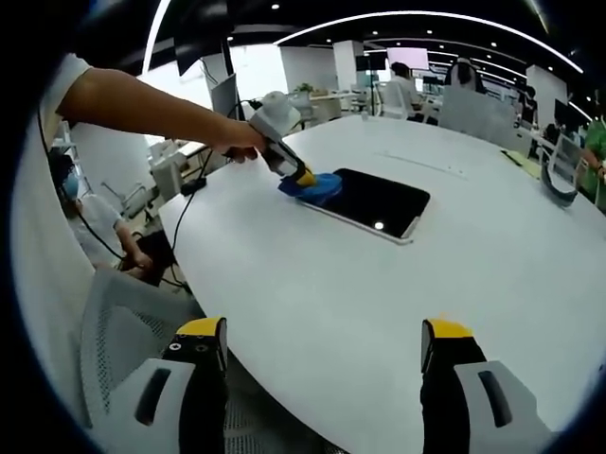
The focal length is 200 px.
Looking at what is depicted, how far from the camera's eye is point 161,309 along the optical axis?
0.187m

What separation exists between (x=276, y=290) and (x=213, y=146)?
24.9 centimetres

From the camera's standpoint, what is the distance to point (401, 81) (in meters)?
1.577

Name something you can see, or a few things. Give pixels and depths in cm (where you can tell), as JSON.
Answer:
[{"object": "bright window", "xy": [194, 85]}, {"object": "desk", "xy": [175, 161], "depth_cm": 162.8}, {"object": "grey mesh chair", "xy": [123, 326]}]

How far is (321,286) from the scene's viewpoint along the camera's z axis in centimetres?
24.2

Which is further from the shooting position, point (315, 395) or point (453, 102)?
point (453, 102)

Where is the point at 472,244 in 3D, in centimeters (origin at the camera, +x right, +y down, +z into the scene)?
(25.0, 2.1, 24.0)

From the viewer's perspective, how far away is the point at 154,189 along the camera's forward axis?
72.43 inches

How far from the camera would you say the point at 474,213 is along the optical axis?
0.288 m

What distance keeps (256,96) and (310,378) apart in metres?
5.109

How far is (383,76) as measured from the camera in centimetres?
326.9

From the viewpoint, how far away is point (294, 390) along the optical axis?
14.9cm

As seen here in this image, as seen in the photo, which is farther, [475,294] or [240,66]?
[240,66]

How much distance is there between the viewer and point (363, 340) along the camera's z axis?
7.12 inches

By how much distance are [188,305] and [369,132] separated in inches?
32.31

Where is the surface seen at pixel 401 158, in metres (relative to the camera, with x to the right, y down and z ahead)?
(0.250, -0.204, 0.494)

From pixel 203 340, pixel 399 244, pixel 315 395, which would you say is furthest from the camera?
pixel 399 244

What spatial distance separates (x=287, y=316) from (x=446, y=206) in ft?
1.091
